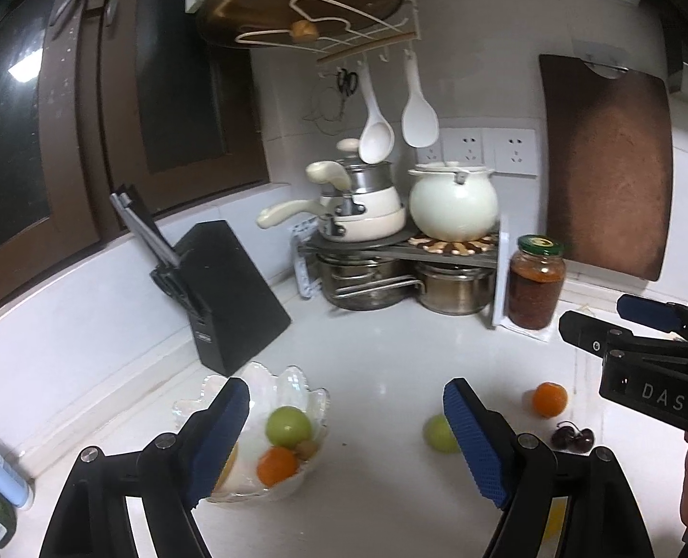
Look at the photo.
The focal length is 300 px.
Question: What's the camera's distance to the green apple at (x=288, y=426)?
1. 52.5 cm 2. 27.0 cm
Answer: 2.

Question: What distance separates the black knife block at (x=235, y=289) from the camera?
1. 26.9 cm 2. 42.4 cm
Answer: 2.

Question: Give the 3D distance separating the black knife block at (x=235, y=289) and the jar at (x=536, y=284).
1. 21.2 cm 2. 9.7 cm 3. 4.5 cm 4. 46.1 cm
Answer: 4.

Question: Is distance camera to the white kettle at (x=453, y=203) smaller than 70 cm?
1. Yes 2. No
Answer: 1.

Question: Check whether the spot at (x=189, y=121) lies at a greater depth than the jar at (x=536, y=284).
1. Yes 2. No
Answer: 1.

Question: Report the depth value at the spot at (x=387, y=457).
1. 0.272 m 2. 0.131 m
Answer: 1.

